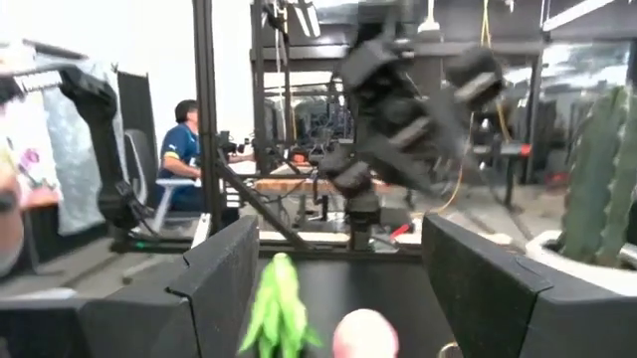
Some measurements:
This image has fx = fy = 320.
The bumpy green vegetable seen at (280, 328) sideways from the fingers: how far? 6.3 cm to the left
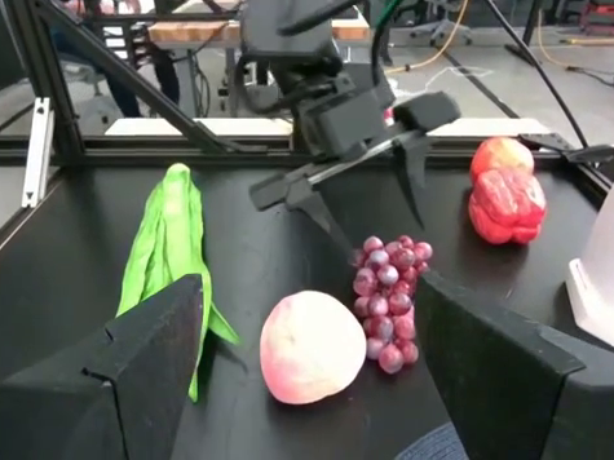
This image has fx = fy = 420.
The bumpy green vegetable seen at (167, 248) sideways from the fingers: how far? 11.4 cm to the left
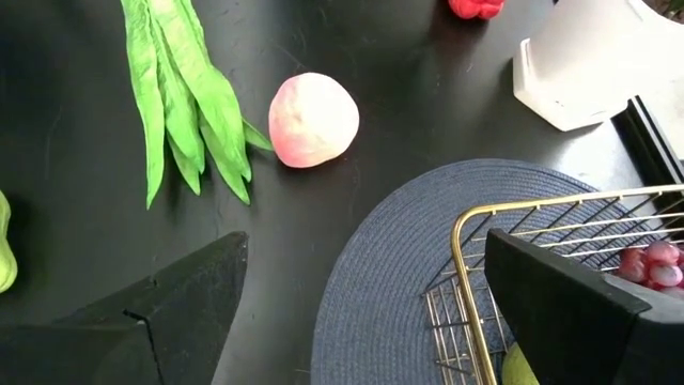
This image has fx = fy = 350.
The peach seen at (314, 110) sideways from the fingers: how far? 3.0 cm to the left
